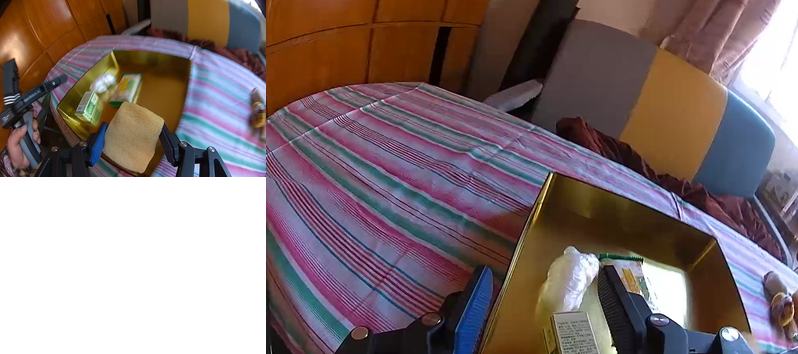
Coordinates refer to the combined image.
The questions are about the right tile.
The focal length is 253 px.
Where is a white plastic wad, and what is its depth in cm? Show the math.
Position in the image: (569, 282)
Edge pixels: (547, 276), (584, 294)
Apparent size = sqrt((584 - 547)^2 + (294 - 276)^2) = 41 px
True size: about 3.5 cm
Depth = focal length * true size / apparent size = 253 * 3.5 / 41 = 21.6 cm
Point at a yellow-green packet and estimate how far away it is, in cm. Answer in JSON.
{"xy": [632, 274], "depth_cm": 25.2}
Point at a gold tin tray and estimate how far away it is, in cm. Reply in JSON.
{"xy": [707, 245], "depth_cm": 31.6}
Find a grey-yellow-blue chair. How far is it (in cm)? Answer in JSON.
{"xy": [665, 109], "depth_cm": 87.4}
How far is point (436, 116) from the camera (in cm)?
44.3
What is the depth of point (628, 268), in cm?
25.7
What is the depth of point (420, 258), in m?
0.211
